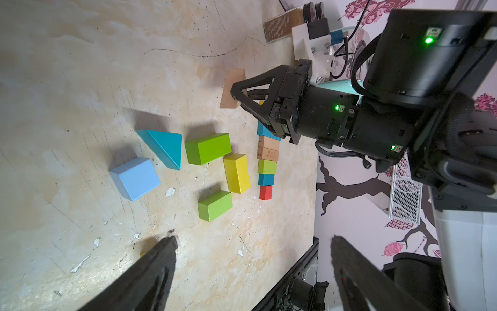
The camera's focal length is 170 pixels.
[INFO] end effector approach distance the light green block at 218,203: 14 cm
[INFO] the tan block at 268,143 left-right offset relative to the gripper: right by 4 cm
[INFO] the tan block at 268,143 approach-axis distance ahead of gripper: 30 cm
